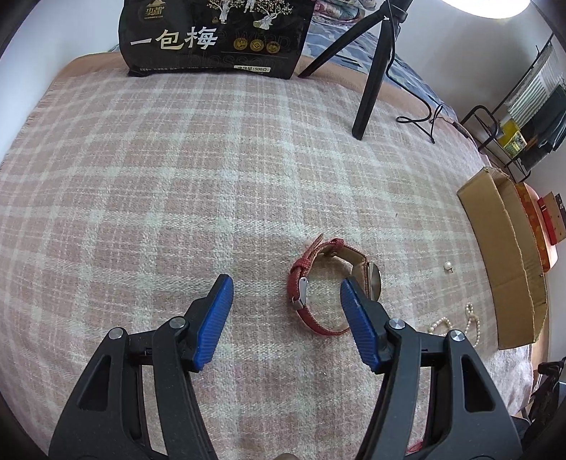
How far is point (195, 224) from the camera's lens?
13.4 cm

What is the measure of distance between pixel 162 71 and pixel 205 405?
33.3 cm

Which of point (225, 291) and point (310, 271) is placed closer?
point (225, 291)

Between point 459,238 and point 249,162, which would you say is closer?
point 249,162

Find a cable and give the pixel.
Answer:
(423, 119)

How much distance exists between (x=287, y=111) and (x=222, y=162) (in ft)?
0.330

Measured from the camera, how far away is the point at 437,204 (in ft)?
0.700

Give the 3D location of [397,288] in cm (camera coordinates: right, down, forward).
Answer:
(9.0, 4.7, 15.3)

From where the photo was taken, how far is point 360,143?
0.711 feet

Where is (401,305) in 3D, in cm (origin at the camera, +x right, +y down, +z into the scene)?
(9.2, 5.9, 14.7)

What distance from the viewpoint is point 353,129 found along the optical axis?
22.5 cm

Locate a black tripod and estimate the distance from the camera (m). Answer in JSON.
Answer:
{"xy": [373, 69], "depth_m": 0.181}

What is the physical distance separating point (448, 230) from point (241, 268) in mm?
226

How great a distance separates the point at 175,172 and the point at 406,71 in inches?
35.14

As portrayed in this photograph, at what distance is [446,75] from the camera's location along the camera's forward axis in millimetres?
1063

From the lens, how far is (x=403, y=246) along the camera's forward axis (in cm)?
17.1

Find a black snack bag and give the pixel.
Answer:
(216,36)

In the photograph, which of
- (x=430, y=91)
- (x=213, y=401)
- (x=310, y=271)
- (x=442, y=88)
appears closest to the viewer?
(x=213, y=401)

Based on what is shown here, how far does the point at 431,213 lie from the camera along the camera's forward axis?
202mm

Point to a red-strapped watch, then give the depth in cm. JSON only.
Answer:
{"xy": [313, 283], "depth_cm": 14.0}

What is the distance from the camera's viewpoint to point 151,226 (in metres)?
0.125

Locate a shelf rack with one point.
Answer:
(516, 119)
